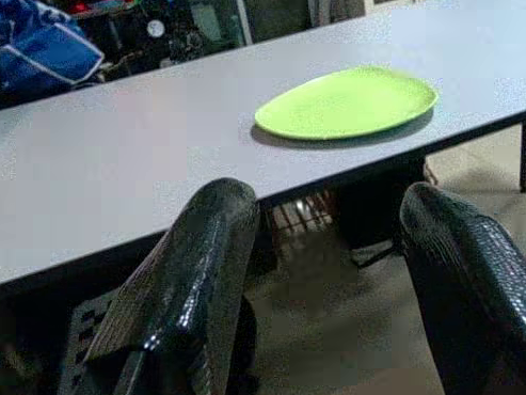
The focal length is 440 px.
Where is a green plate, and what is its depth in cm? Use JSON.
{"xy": [348, 101], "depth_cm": 53.9}
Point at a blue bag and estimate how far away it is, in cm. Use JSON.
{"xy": [27, 51], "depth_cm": 98.1}
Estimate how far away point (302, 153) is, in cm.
44.0
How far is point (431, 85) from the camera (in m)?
0.54
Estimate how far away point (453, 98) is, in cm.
48.9
